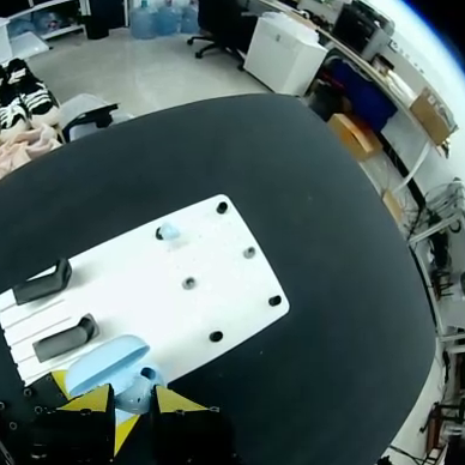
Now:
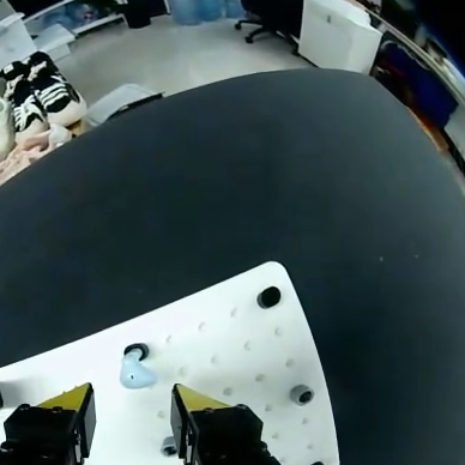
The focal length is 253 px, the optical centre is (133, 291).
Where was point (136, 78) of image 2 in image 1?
[91, 88]
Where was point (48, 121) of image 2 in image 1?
[32, 122]
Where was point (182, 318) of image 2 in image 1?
[180, 217]
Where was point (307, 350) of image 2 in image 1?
[247, 233]
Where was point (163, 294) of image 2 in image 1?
[167, 210]
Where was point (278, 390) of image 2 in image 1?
[235, 250]
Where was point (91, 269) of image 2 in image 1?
[123, 199]
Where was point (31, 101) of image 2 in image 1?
[17, 103]
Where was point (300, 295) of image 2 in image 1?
[239, 211]
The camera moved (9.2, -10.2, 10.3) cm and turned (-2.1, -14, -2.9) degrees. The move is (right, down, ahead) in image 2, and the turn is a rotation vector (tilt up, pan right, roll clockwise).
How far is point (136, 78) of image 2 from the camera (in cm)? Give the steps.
In image 1: (91, 88)
Lens distortion: too large to triangulate
Estimated depth ~ 124.4 cm
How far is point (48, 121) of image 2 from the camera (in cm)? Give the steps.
In image 1: (32, 122)
Lens distortion: too large to triangulate
Estimated depth ~ 51.5 cm
